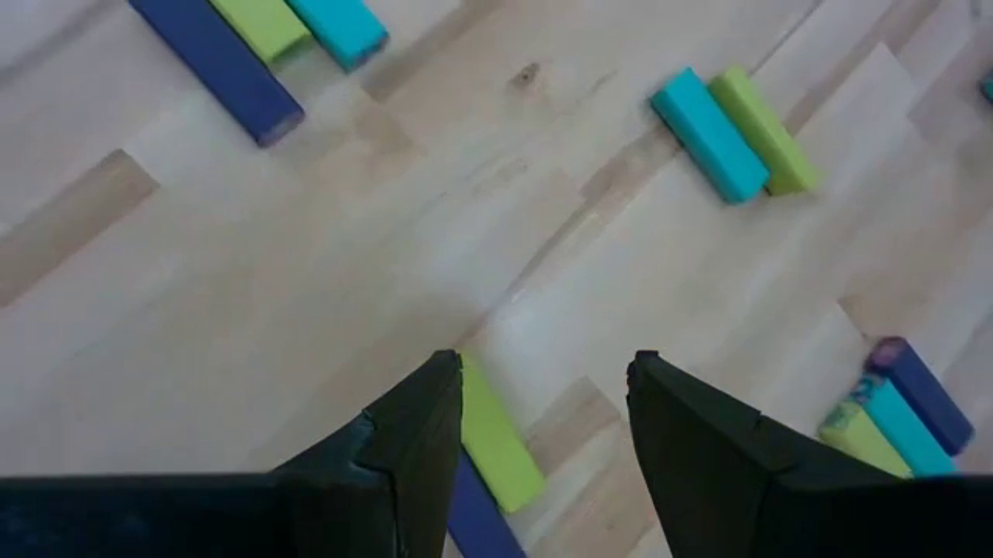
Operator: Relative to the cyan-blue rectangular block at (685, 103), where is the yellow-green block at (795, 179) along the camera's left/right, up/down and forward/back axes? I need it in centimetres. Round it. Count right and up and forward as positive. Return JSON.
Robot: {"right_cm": 6, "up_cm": -4, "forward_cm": 1}
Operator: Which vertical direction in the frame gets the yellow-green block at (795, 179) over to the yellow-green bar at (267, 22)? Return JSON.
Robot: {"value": "up"}
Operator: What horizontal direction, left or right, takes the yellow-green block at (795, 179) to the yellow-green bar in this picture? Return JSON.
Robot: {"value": "left"}
